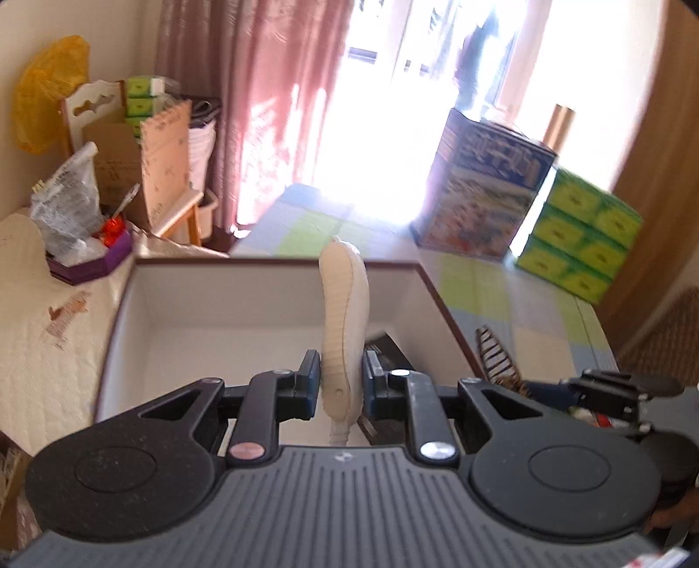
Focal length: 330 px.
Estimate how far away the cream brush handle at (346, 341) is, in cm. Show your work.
Physical size ≈ 1.7 cm
Opposite edges: (322, 342), (365, 341)
Size in the image = √((365 − 322)² + (342 − 341)²) = 43 px
Depth = focal length × physical size ÷ size in the image = 330 × 1.7 ÷ 43 = 13.0 cm
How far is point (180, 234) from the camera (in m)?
1.327
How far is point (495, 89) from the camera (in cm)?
132.8
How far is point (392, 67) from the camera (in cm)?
134.6
